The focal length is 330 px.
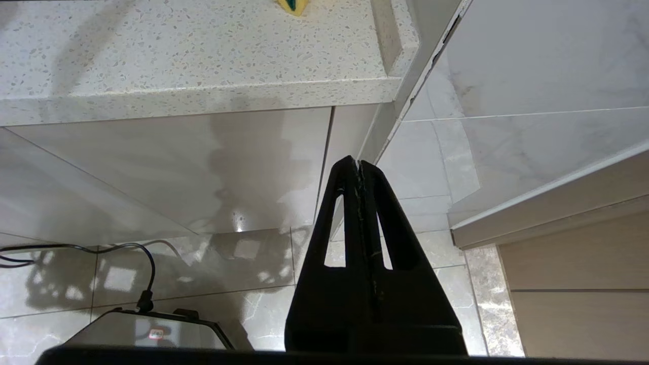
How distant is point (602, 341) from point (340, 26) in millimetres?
909

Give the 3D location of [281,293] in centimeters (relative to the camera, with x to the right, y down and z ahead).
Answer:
(-14.1, 34.8, 104.6)

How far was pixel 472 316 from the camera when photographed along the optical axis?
101.1cm

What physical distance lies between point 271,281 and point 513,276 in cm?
75.2

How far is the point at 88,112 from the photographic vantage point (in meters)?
0.29

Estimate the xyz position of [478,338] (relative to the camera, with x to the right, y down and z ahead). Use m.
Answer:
(0.475, 0.475, 1.001)

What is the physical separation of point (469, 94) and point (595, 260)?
66.4cm

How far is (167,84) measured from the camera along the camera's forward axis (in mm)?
275

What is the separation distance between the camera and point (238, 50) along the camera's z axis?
0.29 m

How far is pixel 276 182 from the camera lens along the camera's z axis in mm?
613

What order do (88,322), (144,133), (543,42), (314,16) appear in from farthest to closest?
(88,322) > (144,133) > (314,16) > (543,42)

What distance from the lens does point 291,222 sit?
3.238 feet

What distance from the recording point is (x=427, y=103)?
0.31 meters

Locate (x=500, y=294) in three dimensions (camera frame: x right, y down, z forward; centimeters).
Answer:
(55.5, 34.6, 102.5)

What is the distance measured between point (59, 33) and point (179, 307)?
948 mm

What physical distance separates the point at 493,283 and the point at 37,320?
144.5cm

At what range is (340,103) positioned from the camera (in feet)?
1.05

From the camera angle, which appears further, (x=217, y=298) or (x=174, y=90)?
(x=217, y=298)

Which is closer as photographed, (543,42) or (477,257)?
(543,42)

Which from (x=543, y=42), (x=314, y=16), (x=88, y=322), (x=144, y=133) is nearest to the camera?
(x=543, y=42)

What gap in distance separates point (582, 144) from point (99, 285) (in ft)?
4.27

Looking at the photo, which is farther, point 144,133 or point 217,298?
point 217,298

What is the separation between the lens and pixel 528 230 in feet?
2.51
